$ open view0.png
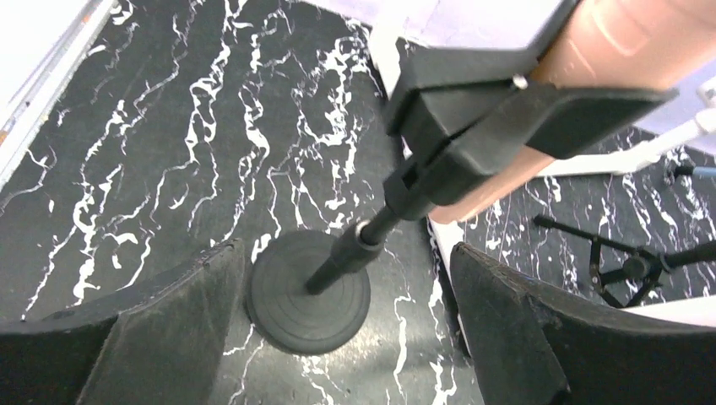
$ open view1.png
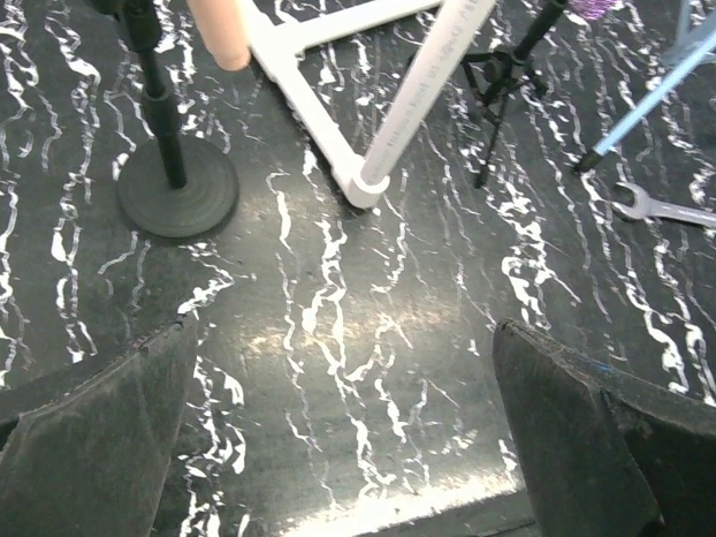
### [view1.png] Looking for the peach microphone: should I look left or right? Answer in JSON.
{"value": "left"}

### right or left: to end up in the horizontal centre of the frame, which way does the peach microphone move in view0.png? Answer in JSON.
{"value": "left"}

